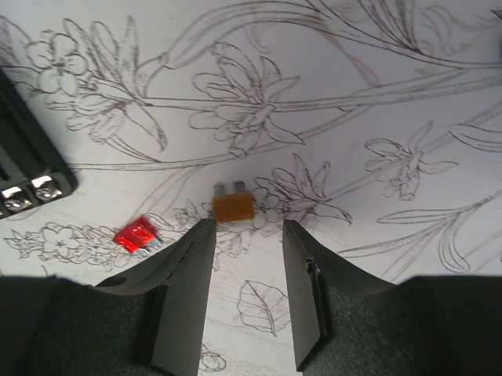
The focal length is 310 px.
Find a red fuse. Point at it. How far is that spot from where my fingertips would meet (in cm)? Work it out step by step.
Where the fingertips would meet: pixel (241, 227), depth ≈ 14.9 cm
Red fuse: pixel (138, 235), depth ≈ 15.0 cm
Ahead = object depth − fingertip depth = 15.0 − 14.9 = 0.1 cm
Right of the fingertips ≈ -5.0 cm
Down from the fingertips ≈ 0.4 cm
Straight-line distance = √(ahead² + right² + down²) = √(0.1² + (-5.0)² + 0.4²) = 5.0 cm
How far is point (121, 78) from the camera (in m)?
0.119
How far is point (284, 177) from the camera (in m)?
0.142
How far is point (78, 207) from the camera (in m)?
0.144
